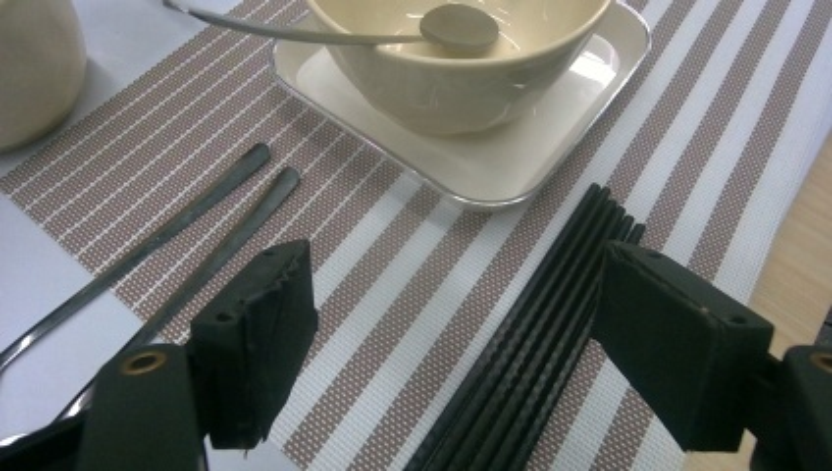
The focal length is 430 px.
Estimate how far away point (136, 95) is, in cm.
22.1
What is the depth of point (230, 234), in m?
0.185
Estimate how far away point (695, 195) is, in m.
0.195
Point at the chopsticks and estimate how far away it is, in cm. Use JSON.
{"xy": [534, 340], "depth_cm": 16.3}
